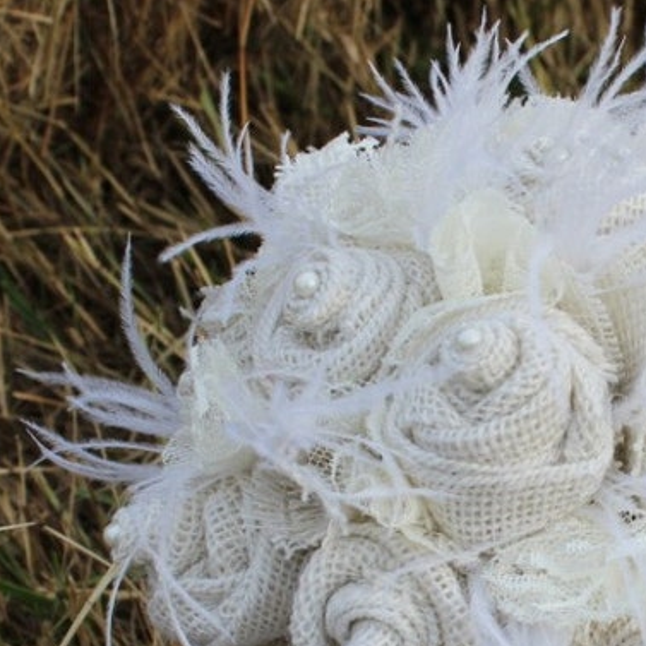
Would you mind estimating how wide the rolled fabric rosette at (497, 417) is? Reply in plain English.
In reality, the rolled fabric rosette at (497, 417) is 2.4 in wide.
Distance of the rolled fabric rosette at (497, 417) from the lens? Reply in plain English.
From the lens, the rolled fabric rosette at (497, 417) is about 26.9 in away.
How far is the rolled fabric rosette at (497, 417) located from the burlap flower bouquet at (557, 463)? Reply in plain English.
The estimated distance from the burlap flower bouquet at (557, 463) to the rolled fabric rosette at (497, 417) is 0.9 in.
